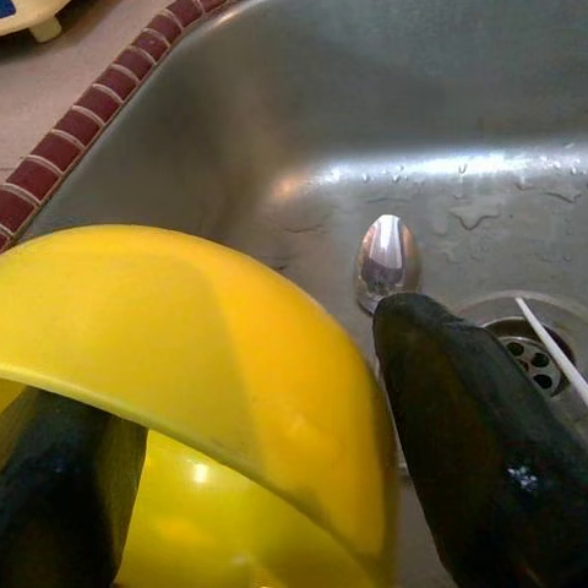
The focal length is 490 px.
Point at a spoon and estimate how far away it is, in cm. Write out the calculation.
Position in the image: (388, 257)
Edges: (357, 263), (419, 263)
Size in the image = 419 − 357 = 62 px
Actual size ≈ 3.7 cm
Distance from the camera = focal length × actual size / size in the image = 490 × 3.7 / 62 = 29.2 cm
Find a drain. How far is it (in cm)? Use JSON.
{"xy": [535, 350], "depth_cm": 25.2}
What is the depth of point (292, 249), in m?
0.342
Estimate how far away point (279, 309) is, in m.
0.078
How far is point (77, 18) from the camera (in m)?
0.340
